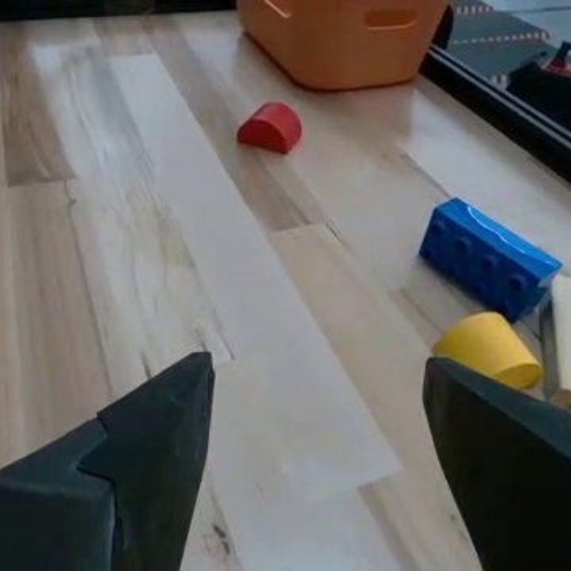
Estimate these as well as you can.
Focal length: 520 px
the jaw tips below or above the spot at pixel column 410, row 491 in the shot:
Above.
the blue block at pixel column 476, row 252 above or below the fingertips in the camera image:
Above.
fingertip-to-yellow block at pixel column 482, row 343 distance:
13.8 cm.
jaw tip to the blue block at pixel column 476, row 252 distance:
17.6 cm.
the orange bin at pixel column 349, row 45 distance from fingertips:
35.6 cm.
